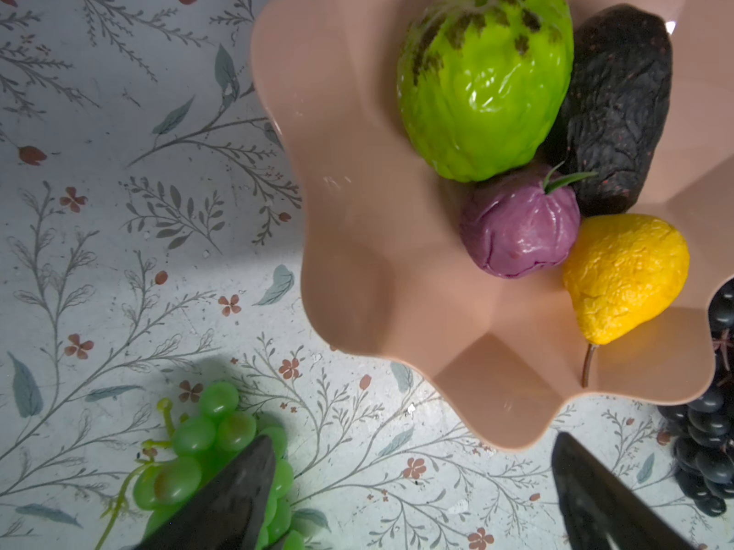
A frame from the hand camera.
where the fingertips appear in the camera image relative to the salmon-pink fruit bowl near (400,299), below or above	below
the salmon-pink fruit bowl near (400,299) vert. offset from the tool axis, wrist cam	7 mm up
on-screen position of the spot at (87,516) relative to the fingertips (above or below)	below
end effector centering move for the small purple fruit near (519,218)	49 mm right and 46 mm up
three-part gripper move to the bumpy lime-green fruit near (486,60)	26 mm right, 102 mm up and 65 mm forward
